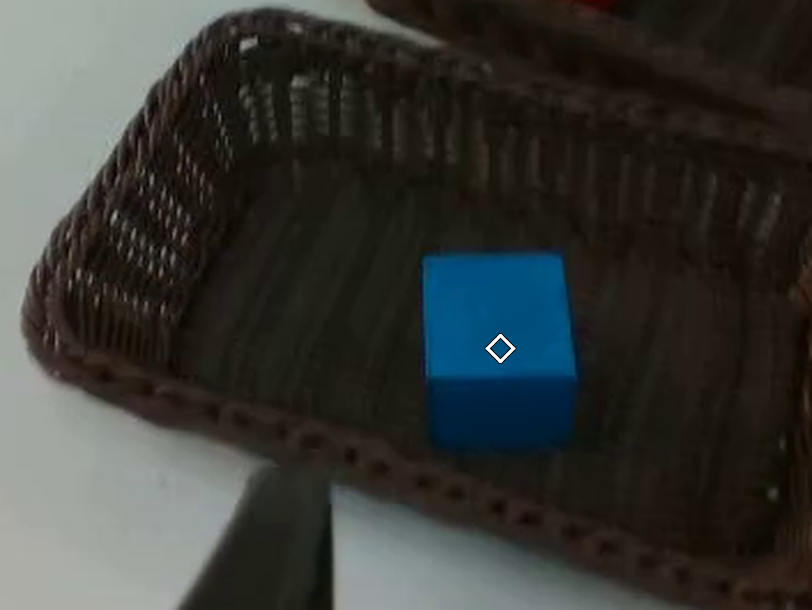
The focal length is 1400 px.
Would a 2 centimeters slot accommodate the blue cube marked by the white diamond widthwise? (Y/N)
N

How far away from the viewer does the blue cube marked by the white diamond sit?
about 46.6 centimeters

